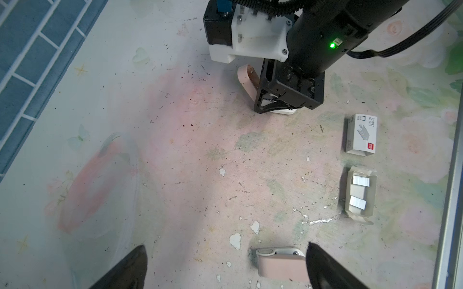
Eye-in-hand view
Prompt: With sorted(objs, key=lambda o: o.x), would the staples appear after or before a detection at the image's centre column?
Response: After.

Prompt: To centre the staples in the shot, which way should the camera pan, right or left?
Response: Right.

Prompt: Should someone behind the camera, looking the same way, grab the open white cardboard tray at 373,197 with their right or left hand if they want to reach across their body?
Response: Left.

